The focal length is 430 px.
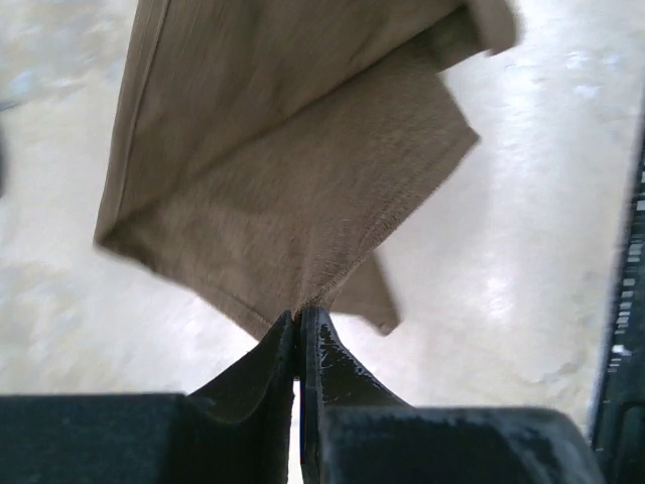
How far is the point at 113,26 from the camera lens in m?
0.319

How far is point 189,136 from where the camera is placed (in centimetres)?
27.9

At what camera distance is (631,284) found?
0.315m

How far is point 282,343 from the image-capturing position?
0.109 meters

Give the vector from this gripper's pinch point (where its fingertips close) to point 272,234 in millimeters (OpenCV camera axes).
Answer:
(-27, -31, 138)

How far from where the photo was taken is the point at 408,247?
32.4 centimetres

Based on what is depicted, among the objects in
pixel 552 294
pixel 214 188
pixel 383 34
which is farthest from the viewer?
pixel 552 294

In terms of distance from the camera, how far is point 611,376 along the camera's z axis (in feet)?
1.061

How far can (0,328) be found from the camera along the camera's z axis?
0.349m

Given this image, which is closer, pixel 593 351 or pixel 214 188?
pixel 214 188

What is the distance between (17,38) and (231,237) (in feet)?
0.731

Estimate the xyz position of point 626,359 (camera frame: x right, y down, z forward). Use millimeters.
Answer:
(230, 89, 320)

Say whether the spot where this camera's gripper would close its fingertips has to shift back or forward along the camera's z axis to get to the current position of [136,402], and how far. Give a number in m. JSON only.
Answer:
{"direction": "back", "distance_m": 0.114}

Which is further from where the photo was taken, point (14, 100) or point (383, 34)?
point (14, 100)

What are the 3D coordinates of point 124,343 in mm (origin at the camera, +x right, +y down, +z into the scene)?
(-158, 81, 344)

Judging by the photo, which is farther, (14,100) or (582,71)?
(14,100)

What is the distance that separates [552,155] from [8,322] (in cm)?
44.0

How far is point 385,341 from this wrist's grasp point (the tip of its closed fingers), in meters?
0.199

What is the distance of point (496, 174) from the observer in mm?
315

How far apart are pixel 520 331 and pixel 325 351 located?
272mm

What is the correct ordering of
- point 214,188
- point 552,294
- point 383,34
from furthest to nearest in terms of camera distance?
point 552,294 → point 214,188 → point 383,34

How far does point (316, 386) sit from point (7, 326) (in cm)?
36.8

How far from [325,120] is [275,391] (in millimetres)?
218

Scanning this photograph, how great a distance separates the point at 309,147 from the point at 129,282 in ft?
0.598

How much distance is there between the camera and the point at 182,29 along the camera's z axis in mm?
247

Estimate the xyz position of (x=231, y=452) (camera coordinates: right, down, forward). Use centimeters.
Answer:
(-1.0, 2.4, 4.8)

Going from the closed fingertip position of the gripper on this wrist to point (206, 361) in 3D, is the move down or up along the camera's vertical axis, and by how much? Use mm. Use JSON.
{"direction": "down", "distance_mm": 68}
